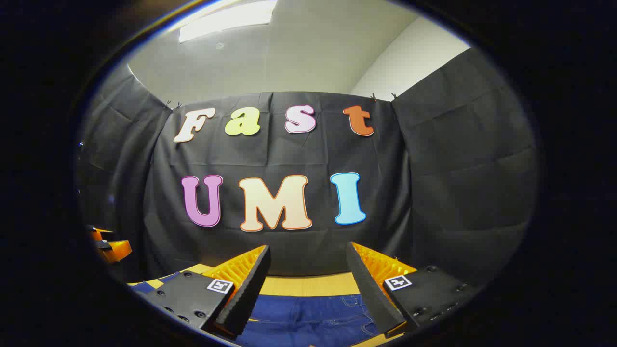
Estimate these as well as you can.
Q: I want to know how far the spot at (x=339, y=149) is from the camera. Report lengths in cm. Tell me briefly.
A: The spot at (x=339, y=149) has a depth from the camera of 78.0 centimetres.
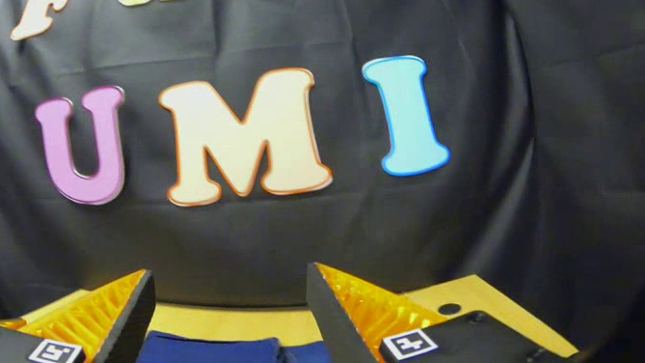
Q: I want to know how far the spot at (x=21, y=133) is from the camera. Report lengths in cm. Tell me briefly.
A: The spot at (x=21, y=133) has a depth from the camera of 55.2 centimetres.
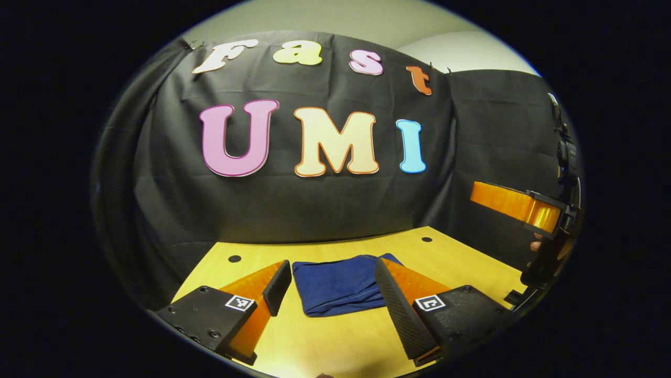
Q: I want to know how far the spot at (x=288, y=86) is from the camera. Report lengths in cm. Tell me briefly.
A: The spot at (x=288, y=86) has a depth from the camera of 53.4 centimetres.
